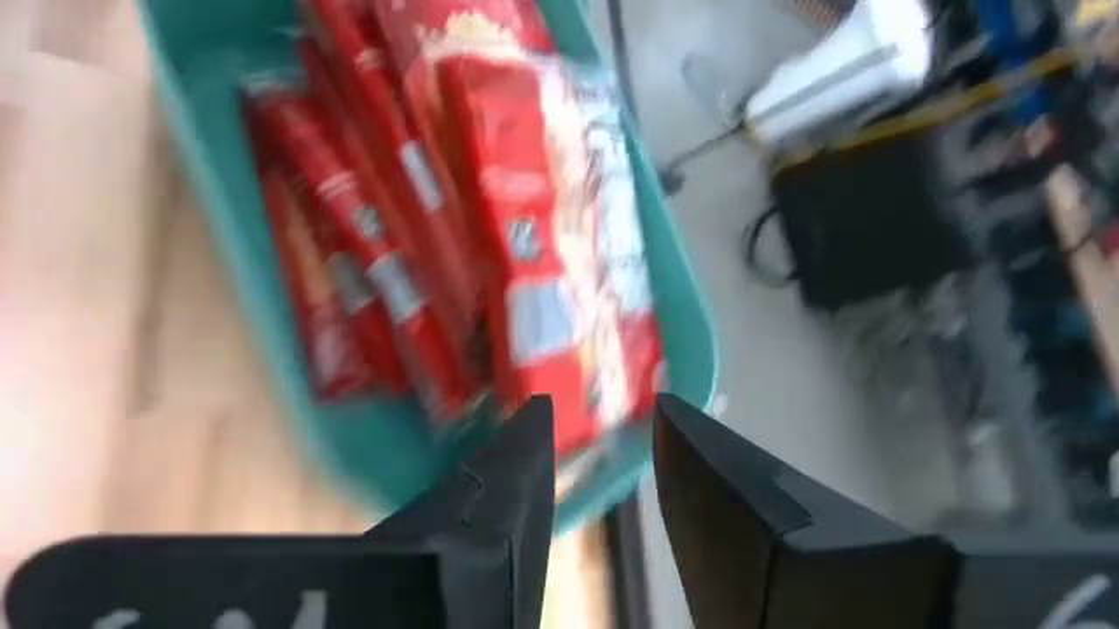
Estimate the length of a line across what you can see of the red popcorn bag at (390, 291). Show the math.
Actual size ≈ 18.4 cm
Opposite edges: (268, 74), (461, 417)
Apparent size = sqrt((461 - 268)^2 + (417 - 74)^2) = 394 px
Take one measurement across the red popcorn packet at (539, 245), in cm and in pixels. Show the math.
Actual size ≈ 15.7 cm
Opposite edges: (506, 62), (576, 450)
Apparent size = sqrt((576 - 506)^2 + (450 - 62)^2) = 394 px
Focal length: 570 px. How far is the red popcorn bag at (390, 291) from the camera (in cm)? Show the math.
Distance from the camera = focal length * actual size / apparent size = 570 * 18.4 / 394 = 26.6 cm
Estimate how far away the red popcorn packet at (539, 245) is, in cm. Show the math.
Distance from the camera = focal length * actual size / apparent size = 570 * 15.7 / 394 = 22.7 cm
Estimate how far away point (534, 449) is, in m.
0.081
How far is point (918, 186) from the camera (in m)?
1.800
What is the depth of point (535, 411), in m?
0.097
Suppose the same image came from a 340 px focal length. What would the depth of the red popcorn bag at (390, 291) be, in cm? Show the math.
Distance from the camera = focal length * actual size / apparent size = 340 * 18.4 / 394 = 15.9 cm
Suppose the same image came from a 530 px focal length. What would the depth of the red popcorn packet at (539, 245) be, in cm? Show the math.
Distance from the camera = focal length * actual size / apparent size = 530 * 15.7 / 394 = 21.1 cm
